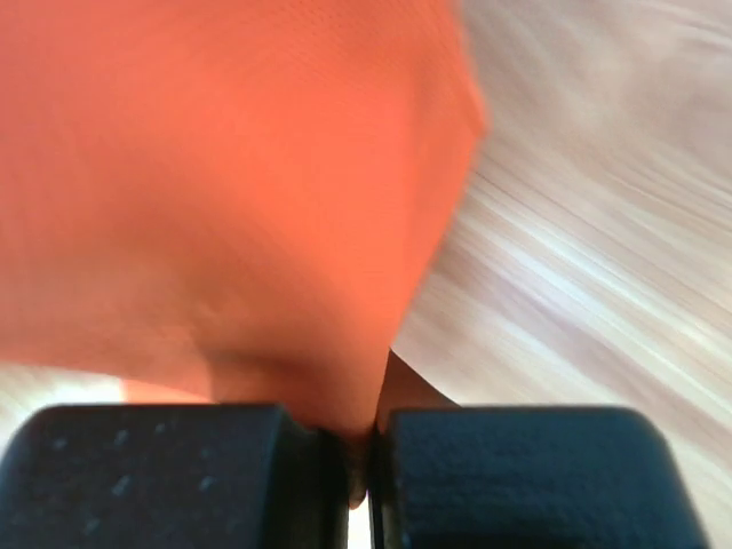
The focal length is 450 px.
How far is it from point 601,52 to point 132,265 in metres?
0.205

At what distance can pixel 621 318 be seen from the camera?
0.170 meters

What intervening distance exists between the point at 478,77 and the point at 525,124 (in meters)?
0.025

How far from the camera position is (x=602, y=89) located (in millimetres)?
160

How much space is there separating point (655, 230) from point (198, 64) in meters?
0.191

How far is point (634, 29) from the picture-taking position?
0.508 ft

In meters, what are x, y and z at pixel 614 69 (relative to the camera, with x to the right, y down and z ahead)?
(0.092, -0.074, 0.158)

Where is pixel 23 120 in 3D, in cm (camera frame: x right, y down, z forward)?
(-14.9, -6.7, 19.3)

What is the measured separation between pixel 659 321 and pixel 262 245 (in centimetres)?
15.7

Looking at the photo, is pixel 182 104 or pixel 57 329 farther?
pixel 57 329

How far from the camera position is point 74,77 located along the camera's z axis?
0.187 m

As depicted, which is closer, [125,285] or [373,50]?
[373,50]

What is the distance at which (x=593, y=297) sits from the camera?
0.562 feet

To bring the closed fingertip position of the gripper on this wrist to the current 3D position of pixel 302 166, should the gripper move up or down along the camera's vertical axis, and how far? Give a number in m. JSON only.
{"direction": "up", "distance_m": 0.064}

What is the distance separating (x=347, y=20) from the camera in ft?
0.564

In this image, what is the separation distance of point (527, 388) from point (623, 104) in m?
0.115

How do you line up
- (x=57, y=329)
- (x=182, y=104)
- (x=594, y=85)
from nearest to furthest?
(x=594, y=85) → (x=182, y=104) → (x=57, y=329)

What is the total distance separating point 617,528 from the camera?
28mm

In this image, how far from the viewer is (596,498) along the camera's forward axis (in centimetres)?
2.9

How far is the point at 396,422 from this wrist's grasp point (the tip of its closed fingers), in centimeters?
11.3

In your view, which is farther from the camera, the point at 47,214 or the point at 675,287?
the point at 47,214

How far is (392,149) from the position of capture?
0.176 meters

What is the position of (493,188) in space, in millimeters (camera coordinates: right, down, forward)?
(52, -33, 174)

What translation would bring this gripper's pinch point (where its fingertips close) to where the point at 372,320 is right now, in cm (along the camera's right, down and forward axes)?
(0.6, 0.0, 3.4)

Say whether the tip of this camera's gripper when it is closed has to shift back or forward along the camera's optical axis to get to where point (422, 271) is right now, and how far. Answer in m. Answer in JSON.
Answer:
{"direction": "forward", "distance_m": 0.035}

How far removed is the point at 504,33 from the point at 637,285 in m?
0.108

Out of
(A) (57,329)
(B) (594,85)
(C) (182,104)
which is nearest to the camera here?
(B) (594,85)
